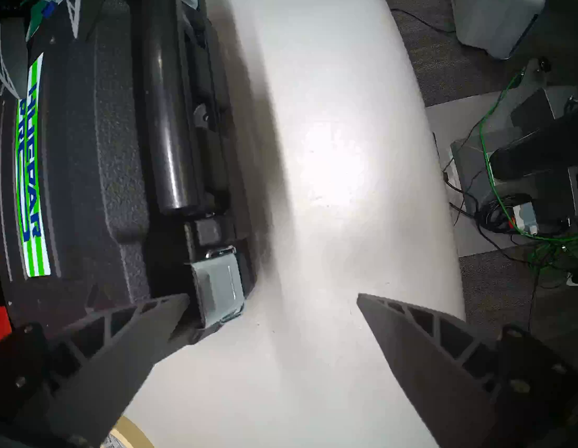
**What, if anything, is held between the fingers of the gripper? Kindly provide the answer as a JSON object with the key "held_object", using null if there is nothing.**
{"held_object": null}

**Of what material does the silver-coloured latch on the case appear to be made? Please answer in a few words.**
It appears to be metal.

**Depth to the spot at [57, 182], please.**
11.4 centimetres

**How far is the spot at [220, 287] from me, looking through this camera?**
13.4 centimetres

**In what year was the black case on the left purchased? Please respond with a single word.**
Unknown

